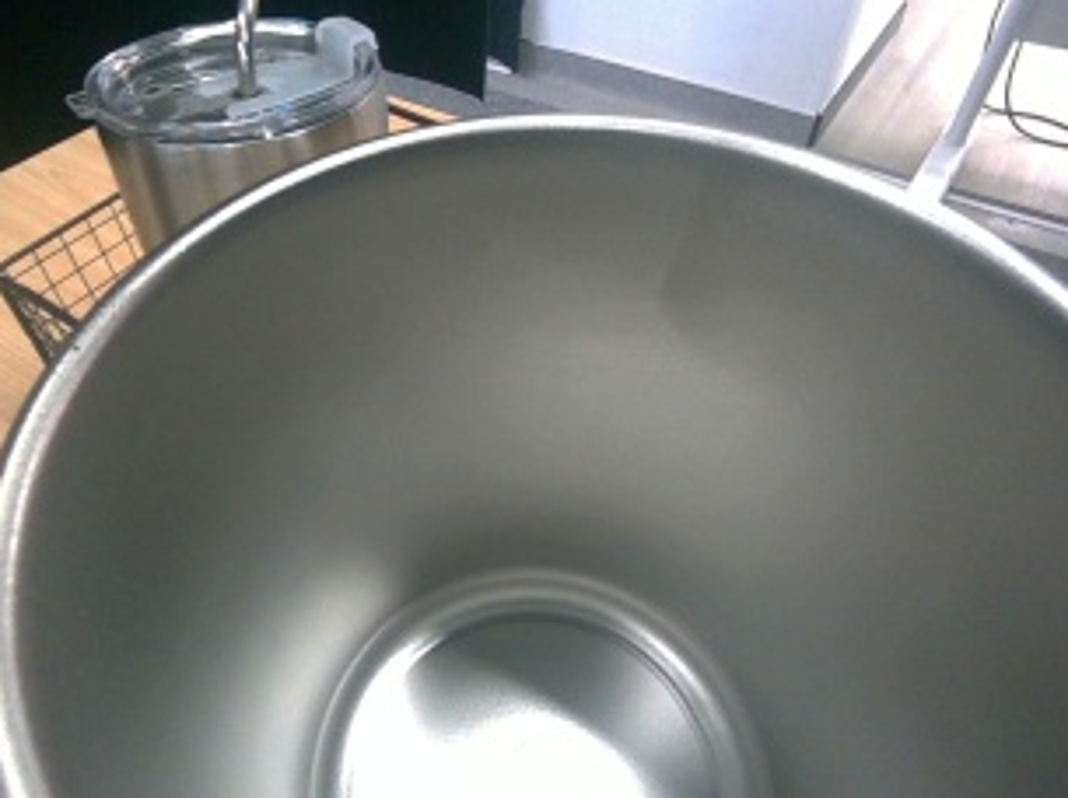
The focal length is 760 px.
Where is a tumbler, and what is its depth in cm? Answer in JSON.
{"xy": [229, 124], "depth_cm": 20.2}
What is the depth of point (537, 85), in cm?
205.1
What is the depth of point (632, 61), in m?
1.928
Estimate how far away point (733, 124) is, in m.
1.873
